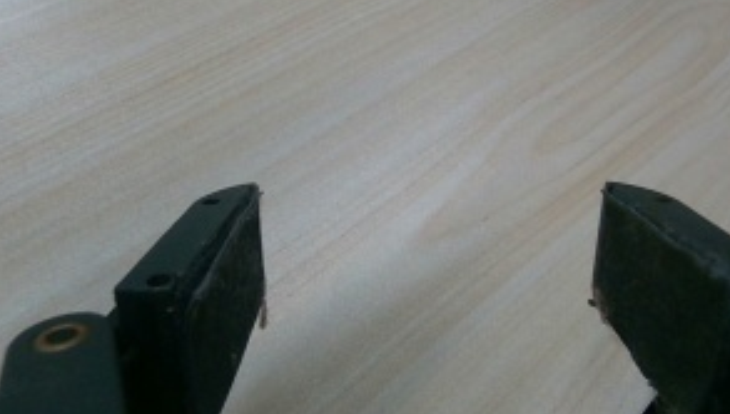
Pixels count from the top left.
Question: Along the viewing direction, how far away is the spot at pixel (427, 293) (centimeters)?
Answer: Roughly 13.7 cm.

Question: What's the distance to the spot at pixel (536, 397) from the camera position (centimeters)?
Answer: The camera is 12.7 cm from the spot at pixel (536, 397).

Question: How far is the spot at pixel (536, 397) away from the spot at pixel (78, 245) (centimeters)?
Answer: It's about 11.4 cm.

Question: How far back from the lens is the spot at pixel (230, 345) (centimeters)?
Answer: I'd say 8.4 cm.

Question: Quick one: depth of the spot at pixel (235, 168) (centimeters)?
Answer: Estimated at 14.7 cm.

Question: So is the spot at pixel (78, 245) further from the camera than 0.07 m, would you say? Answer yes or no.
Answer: yes

